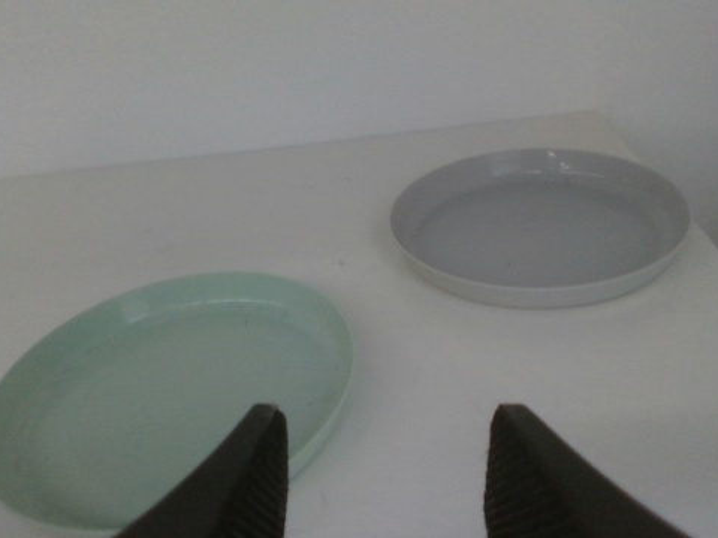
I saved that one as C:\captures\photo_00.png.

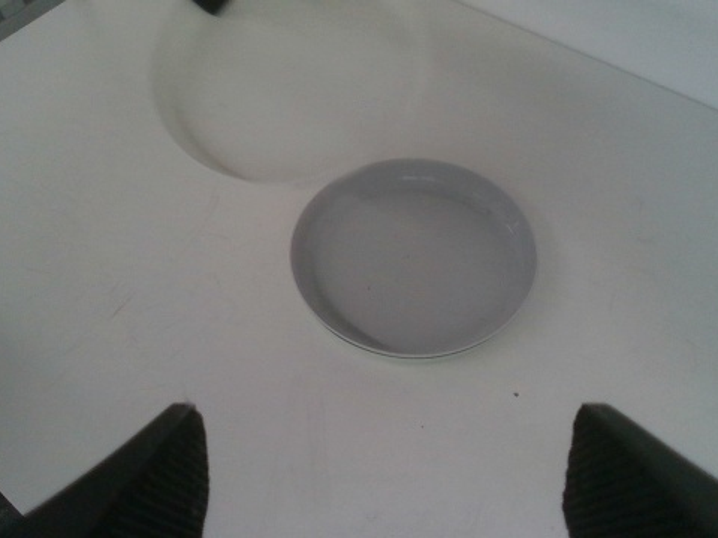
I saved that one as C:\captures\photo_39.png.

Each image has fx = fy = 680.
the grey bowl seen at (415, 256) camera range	52 cm.
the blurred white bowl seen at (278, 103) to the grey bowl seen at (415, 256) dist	21 cm.
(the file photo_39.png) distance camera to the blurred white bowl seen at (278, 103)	62 cm.
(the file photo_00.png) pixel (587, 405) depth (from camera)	32 cm.
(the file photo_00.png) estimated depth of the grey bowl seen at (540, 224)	46 cm.
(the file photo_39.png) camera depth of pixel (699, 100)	61 cm.
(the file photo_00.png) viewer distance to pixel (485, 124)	62 cm.
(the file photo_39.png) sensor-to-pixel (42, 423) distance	47 cm.
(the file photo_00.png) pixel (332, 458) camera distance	31 cm.
